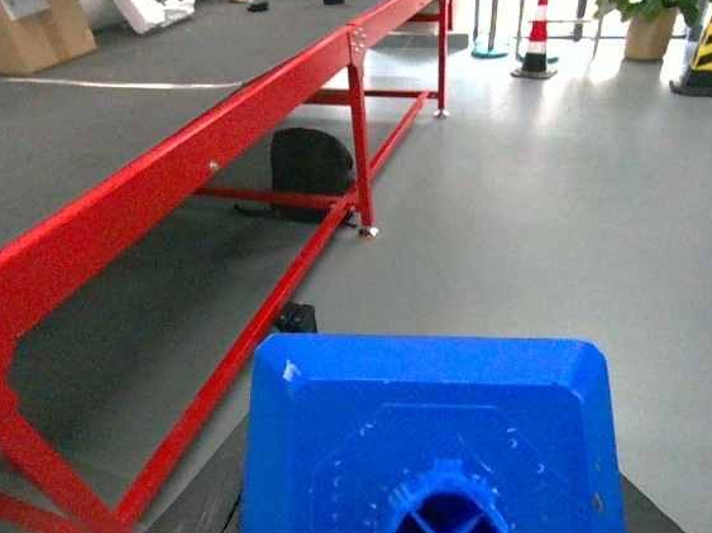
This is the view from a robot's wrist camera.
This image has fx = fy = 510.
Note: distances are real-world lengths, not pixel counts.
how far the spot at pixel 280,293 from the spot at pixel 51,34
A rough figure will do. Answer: 0.95 metres.
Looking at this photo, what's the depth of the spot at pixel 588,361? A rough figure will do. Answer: 0.06 metres.
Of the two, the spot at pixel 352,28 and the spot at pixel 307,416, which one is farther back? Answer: The spot at pixel 352,28.
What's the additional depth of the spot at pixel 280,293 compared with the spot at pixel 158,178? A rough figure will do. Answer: 0.71 metres.
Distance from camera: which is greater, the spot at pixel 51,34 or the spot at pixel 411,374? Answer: The spot at pixel 51,34.
